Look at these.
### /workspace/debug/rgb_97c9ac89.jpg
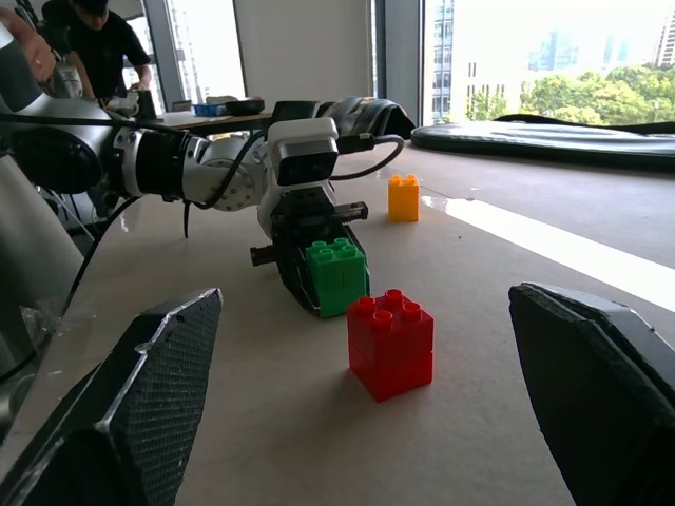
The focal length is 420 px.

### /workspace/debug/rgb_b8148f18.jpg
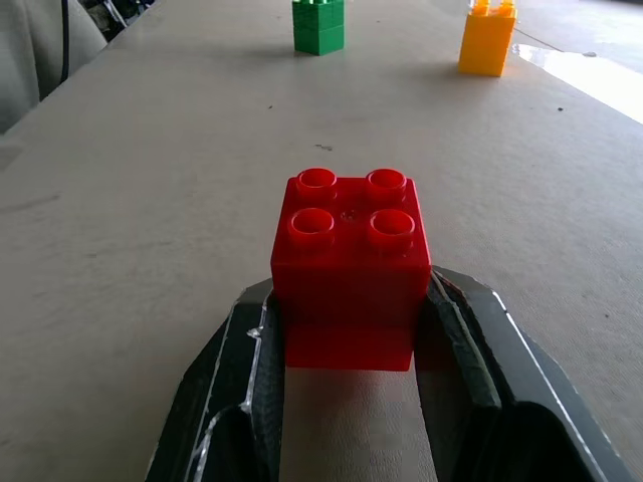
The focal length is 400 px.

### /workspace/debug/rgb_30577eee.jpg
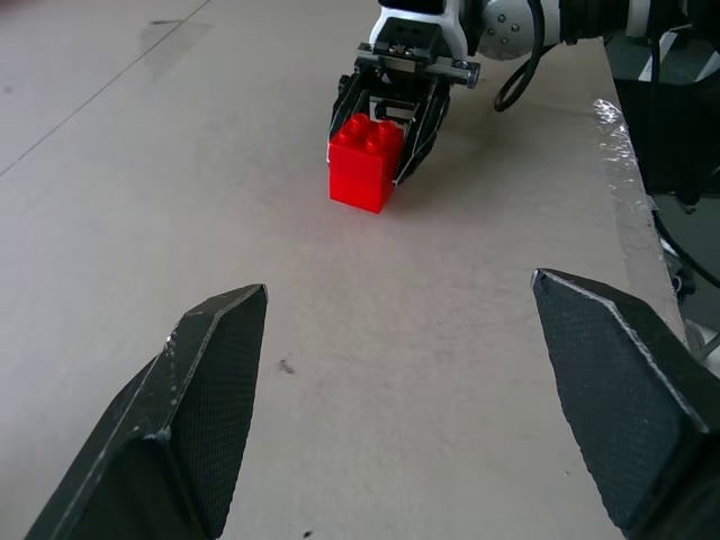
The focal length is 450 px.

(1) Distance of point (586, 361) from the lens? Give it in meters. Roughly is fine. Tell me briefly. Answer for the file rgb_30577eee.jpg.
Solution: Looks like 0.08 m.
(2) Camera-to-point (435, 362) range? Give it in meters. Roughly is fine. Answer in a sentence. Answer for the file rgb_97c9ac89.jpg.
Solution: It's roughly 0.22 m from the lens.
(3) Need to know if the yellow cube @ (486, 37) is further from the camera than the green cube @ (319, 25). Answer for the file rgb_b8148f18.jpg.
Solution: no
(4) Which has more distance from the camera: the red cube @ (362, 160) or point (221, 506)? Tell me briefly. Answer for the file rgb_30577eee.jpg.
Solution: Farther: the red cube @ (362, 160)
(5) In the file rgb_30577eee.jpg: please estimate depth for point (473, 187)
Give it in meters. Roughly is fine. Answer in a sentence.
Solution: I'd say 0.27 m.
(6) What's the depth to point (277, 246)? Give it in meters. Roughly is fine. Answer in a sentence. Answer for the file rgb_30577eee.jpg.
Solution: I'd say 0.24 m.
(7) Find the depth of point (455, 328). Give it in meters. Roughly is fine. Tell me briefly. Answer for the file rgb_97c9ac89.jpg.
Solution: Roughly 0.24 m from the viewpoint.
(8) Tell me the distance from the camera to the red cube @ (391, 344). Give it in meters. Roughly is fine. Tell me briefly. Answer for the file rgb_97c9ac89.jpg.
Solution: Depth: 0.19 m.
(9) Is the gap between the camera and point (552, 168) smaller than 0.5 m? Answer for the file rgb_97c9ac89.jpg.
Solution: no
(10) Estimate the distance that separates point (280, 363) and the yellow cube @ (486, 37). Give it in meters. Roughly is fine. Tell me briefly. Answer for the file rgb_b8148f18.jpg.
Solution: Around 0.26 m, point to point.
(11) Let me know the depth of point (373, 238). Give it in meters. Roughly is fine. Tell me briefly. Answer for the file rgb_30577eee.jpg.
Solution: About 0.24 m from the camera.
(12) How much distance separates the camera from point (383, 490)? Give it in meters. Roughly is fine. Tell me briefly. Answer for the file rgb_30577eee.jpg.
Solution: Maybe 0.16 m.
